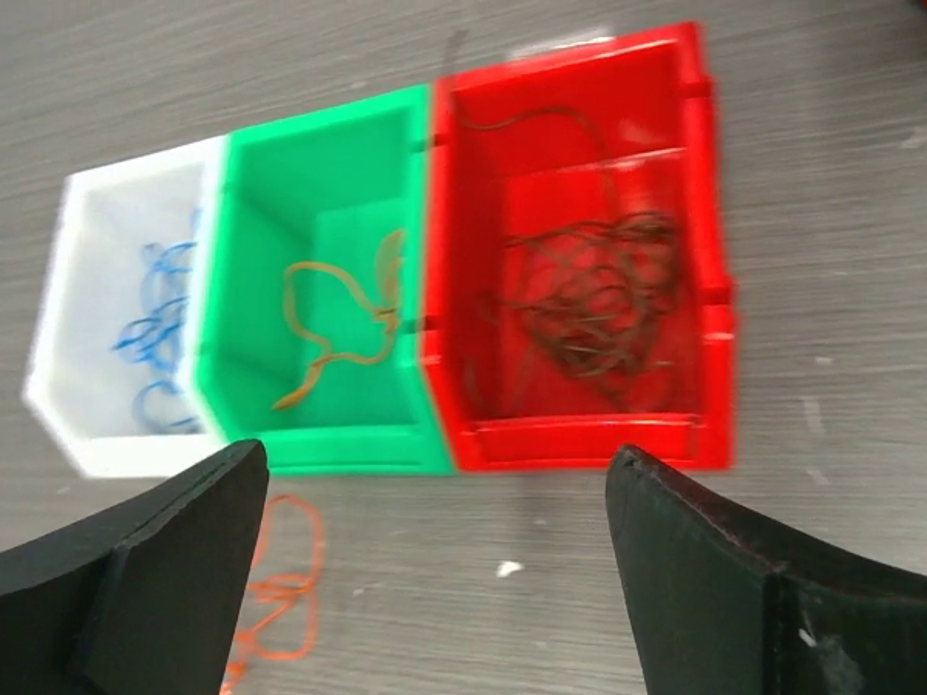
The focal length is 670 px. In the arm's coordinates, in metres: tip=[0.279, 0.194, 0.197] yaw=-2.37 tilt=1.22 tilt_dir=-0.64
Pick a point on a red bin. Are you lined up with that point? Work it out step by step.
Red bin: pixel (518, 173)
Where the gripper would land, going straight down: (592, 531)
Error right in the picture ≈ -0.023 m
Error up in the picture ≈ 0.190 m
Picture right, in the arm's axes = (cos(yaw), sin(yaw)) = (cos(-2.37), sin(-2.37)) = (-0.717, -0.697)
Picture up, in the arm's axes = (-sin(yaw), cos(yaw)) = (0.697, -0.717)
Move = error right * picture right + error up * picture up = -0.023 * (-0.717, -0.697) + 0.190 * (0.697, -0.717) = (0.149, -0.120) m
Target = tip + move = (0.279, 0.194) + (0.149, -0.120) = (0.428, 0.074) m
Length of the move = sqrt(0.149^2 + (-0.120)^2) = 0.191 m
Lined up (within 0.02 m)? 0.191 >= 0.02, so no
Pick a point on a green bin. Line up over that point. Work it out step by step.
Green bin: pixel (323, 193)
Where the gripper would land, going straight down: (592, 531)
Error right in the picture ≈ -0.139 m
Error up in the picture ≈ 0.198 m
Picture right, in the arm's axes = (cos(yaw), sin(yaw)) = (cos(-2.37), sin(-2.37)) = (-0.717, -0.697)
Picture up, in the arm's axes = (-sin(yaw), cos(yaw)) = (0.697, -0.717)
Move = error right * picture right + error up * picture up = -0.139 * (-0.717, -0.697) + 0.198 * (0.697, -0.717) = (0.238, -0.045) m
Target = tip + move = (0.279, 0.194) + (0.238, -0.045) = (0.517, 0.149) m
Length of the move = sqrt(0.238^2 + (-0.045)^2) = 0.242 m
Lined up already (within 0.02 m)? 0.242 >= 0.02, so no
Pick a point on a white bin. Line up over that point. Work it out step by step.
White bin: pixel (132, 201)
Where the gripper would land, going straight down: (592, 531)
Error right in the picture ≈ -0.258 m
Error up in the picture ≈ 0.204 m
Picture right, in the arm's axes = (cos(yaw), sin(yaw)) = (cos(-2.37), sin(-2.37)) = (-0.717, -0.697)
Picture up, in the arm's axes = (-sin(yaw), cos(yaw)) = (0.697, -0.717)
Move = error right * picture right + error up * picture up = -0.258 * (-0.717, -0.697) + 0.204 * (0.697, -0.717) = (0.327, 0.034) m
Target = tip + move = (0.279, 0.194) + (0.327, 0.034) = (0.606, 0.228) m
Length of the move = sqrt(0.327^2 + 0.034^2) = 0.329 m
Lined up already (within 0.02 m)? 0.329 >= 0.02, so no
